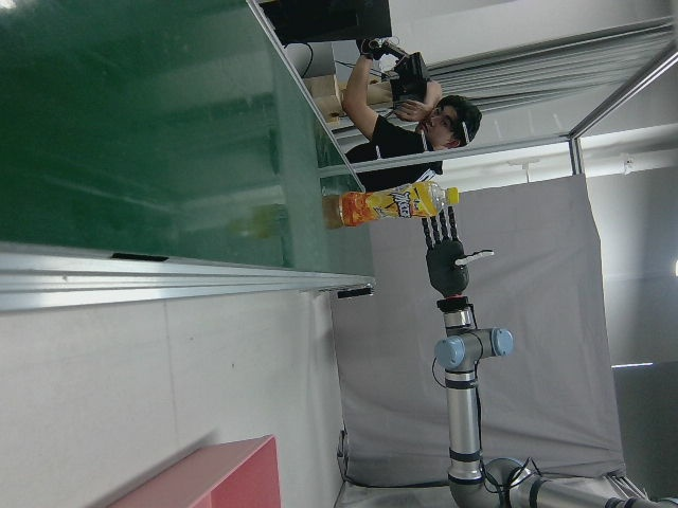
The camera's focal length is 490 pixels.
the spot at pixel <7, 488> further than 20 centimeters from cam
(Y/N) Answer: Y
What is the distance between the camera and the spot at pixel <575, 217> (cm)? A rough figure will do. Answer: I'd say 165 centimeters.
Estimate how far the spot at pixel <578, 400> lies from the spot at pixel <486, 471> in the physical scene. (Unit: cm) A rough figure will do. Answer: Just about 56 centimeters.
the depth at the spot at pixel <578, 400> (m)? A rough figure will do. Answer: It's roughly 1.63 meters from the lens.
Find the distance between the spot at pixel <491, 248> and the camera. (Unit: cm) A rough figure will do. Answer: It's 170 centimeters away.
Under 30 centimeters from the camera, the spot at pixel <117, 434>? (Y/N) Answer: N
